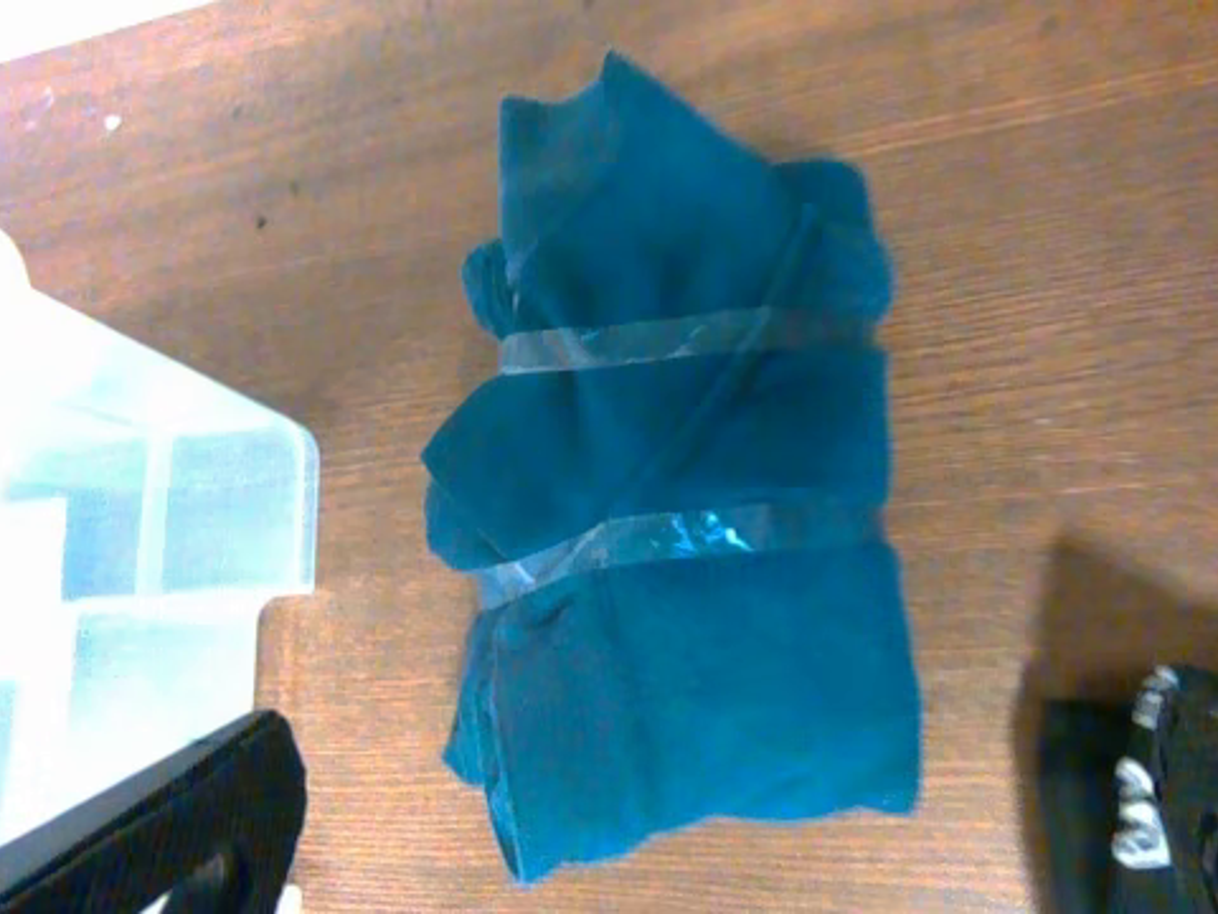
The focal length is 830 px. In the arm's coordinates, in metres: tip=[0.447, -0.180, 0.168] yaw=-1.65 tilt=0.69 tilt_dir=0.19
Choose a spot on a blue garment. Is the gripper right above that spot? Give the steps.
Blue garment: pixel (691, 689)
Spot straight below the gripper: (792, 697)
Gap right in the image ≈ -0.025 m
Gap up in the image ≈ 0.002 m
Image right, in the arm's axes = (cos(yaw), sin(yaw)) = (cos(-1.65), sin(-1.65)) = (-0.079, -0.997)
Image up, in the arm's axes = (-sin(yaw), cos(yaw)) = (0.997, -0.079)
Move = gap right · image right + gap up · image up = -0.025 · (-0.079, -0.997) + 0.002 · (0.997, -0.079) = (0.004, 0.025) m
New position = tip + move = (0.447, -0.180) + (0.004, 0.025) = (0.451, -0.155) m
Length of the move = √(0.004² + 0.025²) = 0.025 m
Lined up (within 0.02 m)? 0.025 ≥ 0.02, so no
